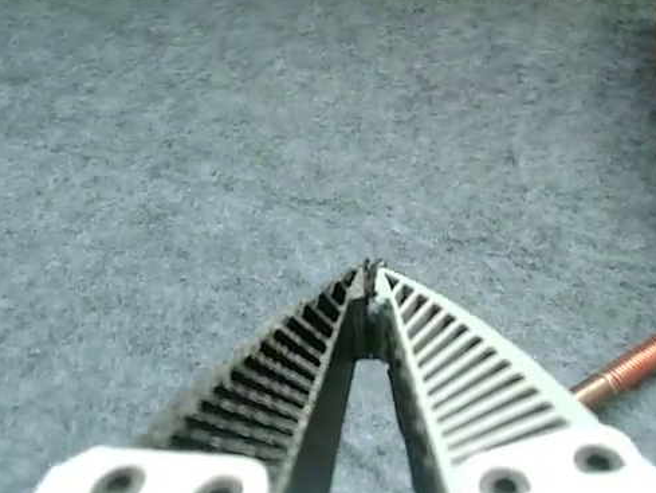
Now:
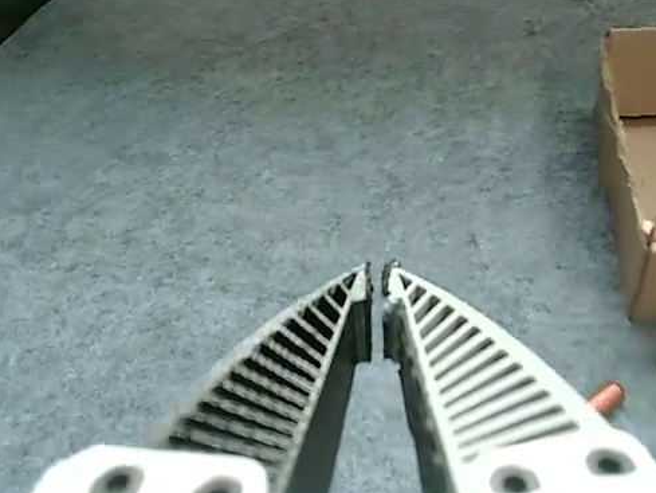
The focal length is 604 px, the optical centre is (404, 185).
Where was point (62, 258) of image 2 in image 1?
[49, 136]
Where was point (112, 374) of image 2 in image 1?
[99, 266]
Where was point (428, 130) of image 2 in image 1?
[465, 31]
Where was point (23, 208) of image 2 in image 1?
[9, 79]
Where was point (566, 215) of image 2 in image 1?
[620, 138]
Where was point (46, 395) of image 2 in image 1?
[26, 282]
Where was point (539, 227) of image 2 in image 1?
[588, 149]
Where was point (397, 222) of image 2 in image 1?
[426, 130]
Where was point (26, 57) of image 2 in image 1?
out of view
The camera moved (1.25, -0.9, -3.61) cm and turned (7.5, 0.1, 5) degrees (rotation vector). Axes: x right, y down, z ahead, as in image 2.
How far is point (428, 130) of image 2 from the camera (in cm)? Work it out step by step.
Match in image 1: (465, 31)
Lens distortion: small
Without the rotation = (465, 31) rotated by (-7.5, -0.1, -5) degrees = (453, 108)
Disparity in x = 453 - 428 = 25 px
Pixels from centre = 453 - 404 = 49 px
Depth = (focal length * move right - pixels from centre * move ahead) / disparity = (604 * 1.25 - 49 * (-3.61)) / 25 = (755 - (-176.89)) / 25 = 931.89 / 25 = 37.3 cm
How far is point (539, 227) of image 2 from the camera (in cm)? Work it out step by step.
Match in image 1: (588, 149)
Lens distortion: small
Without the rotation = (588, 149) rotated by (-7.5, -0.1, -5) degrees = (586, 212)
Disparity in x = 586 - 539 = 47 px
Pixels from centre = 586 - 404 = 182 px
Depth = (focal length * move right - pixels from centre * move ahead) / disparity = (604 * 1.25 - 182 * (-3.61)) / 47 = (755 - (-657.02)) / 47 = 1412.02 / 47 = 30.0 cm
